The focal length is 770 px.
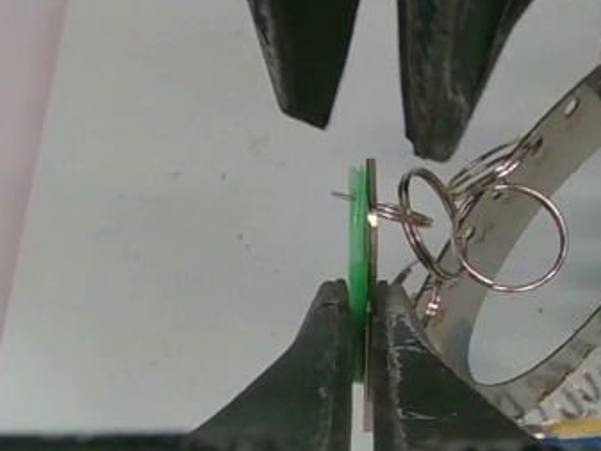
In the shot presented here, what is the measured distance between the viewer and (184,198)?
570 mm

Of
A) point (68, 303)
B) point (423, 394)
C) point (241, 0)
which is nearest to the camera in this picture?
point (423, 394)

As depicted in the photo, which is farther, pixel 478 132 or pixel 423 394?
pixel 478 132

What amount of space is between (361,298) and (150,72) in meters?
0.52

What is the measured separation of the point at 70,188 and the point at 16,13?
0.535 ft

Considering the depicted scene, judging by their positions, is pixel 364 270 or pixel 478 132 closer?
pixel 364 270

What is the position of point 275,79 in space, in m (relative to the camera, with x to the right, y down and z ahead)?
(-0.004, -0.028, 0.145)

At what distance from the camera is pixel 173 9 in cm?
60.6

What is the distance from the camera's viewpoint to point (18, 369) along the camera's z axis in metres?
0.68

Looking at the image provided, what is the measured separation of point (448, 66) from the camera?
12.4 cm

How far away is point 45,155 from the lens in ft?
2.29

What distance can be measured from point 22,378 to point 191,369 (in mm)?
209

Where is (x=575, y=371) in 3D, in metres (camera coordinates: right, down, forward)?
(0.134, 0.071, 0.363)

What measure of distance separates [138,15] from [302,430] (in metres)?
0.60

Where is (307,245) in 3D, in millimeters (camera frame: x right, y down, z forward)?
(6, 12, 489)

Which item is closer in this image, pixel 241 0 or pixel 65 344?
pixel 241 0

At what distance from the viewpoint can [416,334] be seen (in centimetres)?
11.3

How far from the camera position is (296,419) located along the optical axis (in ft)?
0.27

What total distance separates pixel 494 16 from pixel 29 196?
25.07 inches

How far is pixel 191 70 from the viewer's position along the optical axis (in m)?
0.58

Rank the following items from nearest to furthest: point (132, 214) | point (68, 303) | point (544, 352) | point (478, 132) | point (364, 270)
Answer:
point (364, 270) → point (544, 352) → point (478, 132) → point (132, 214) → point (68, 303)

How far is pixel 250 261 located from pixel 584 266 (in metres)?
0.23

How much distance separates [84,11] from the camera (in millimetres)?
686
